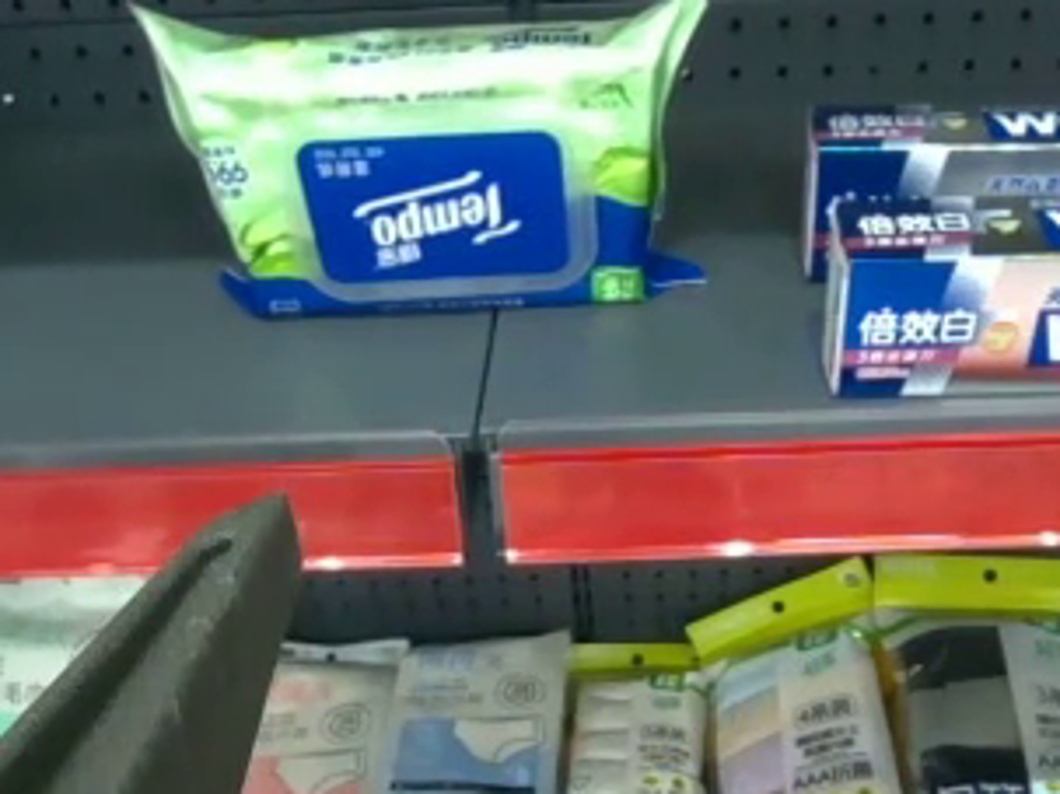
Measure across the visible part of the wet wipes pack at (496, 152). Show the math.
Real size ≈ 16.3 cm
Edges: (202, 162), (660, 148)
Apparent size = √((660 − 202)² + (162 − 148)²) = 458 px
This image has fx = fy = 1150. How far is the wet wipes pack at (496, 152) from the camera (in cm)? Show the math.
Depth = focal length × real size / apparent size = 1150 × 16.3 / 458 = 40.9 cm
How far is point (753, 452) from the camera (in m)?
0.380
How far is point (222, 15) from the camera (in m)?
0.570
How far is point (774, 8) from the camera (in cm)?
57.0
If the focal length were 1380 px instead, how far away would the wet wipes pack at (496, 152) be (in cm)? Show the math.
Depth = focal length × real size / apparent size = 1380 × 16.3 / 458 = 49.1 cm
